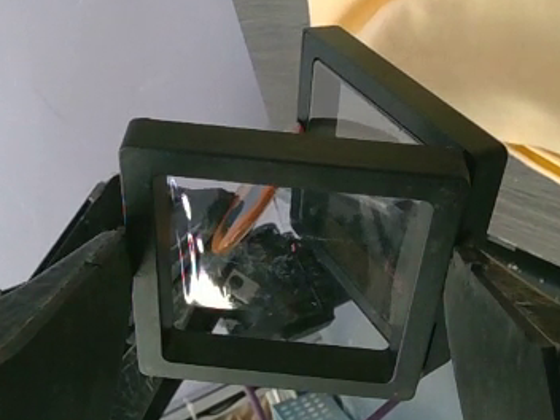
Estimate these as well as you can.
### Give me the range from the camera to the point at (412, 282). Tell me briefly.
15.3 centimeters.

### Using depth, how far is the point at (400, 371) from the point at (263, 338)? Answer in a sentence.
I get 3.5 centimeters.

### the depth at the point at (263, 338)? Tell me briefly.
Approximately 17.5 centimeters.

